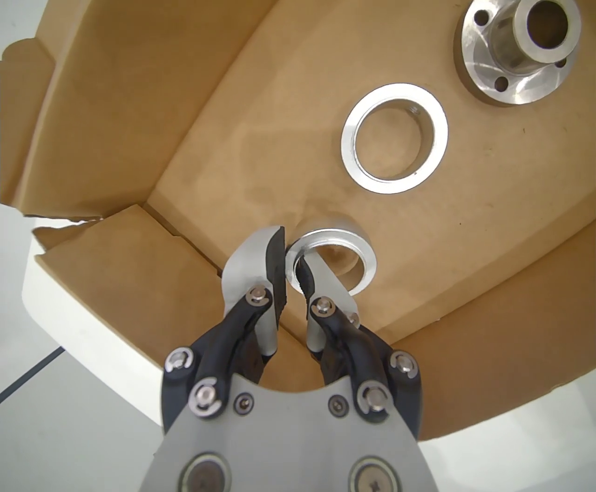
Roughly how far is the flanged hub near x=475, y=51 from the point at x=331, y=205 in the actual scene? I'd say 3.8 in.
Relative to the camera, is the point at x=298, y=183 farther off than the point at x=134, y=352? (Y/N) N.
Please report the distance between the lens and the flanged hub near x=475, y=51. Close to 3.5 in.
Identify whichever of the point at x=58, y=273 and the point at x=141, y=16 lies farther from the camera. The more distant is the point at x=58, y=273.
